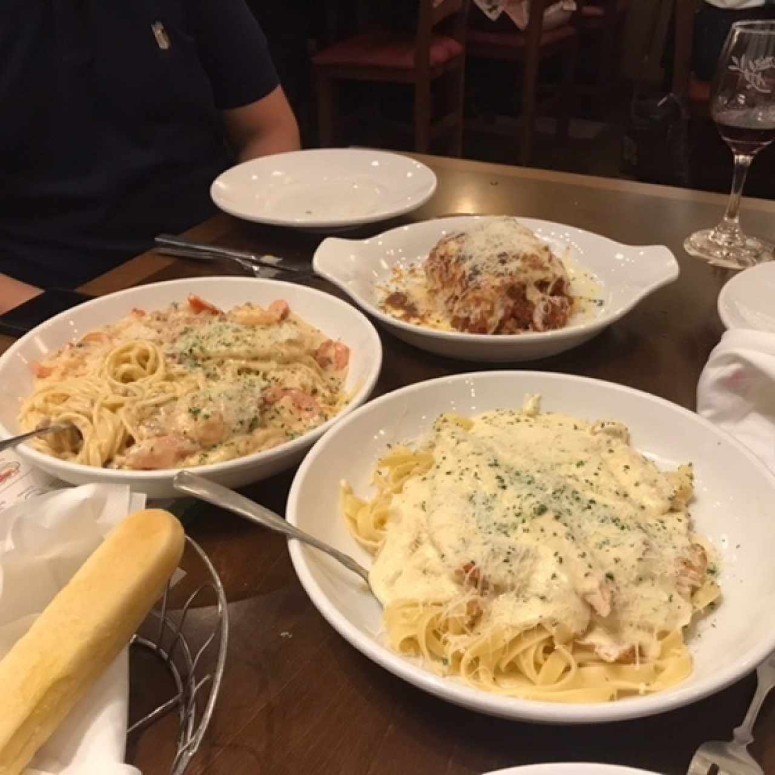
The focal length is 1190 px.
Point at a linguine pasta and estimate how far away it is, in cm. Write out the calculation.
Position in the image: (187, 387)
Edges: (22, 410), (347, 363)
Span in pixels = √((347 - 22)² + (410 - 363)²) = 328 px
True span ≈ 21.9 cm
Depth = focal length × true span / span in pixels = 1190 × 21.9 / 328 = 79.5 cm
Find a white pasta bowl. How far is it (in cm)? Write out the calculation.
Position in the image: (421, 237)
Edges: (315, 271), (672, 281)
Span in pixels = √((672 - 315)² + (281 - 271)²) = 357 px
True span ≈ 27.8 cm
Depth = focal length × true span / span in pixels = 1190 × 27.8 / 357 = 92.7 cm
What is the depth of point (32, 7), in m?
1.025
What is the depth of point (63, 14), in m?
1.036
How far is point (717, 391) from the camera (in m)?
0.770
